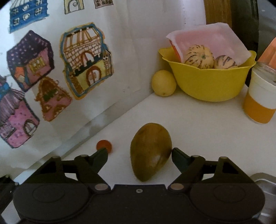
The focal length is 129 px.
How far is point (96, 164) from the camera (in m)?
0.106
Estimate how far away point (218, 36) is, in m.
0.183
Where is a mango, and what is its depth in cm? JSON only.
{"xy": [150, 151], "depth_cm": 13.9}
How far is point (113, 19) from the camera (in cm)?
16.0
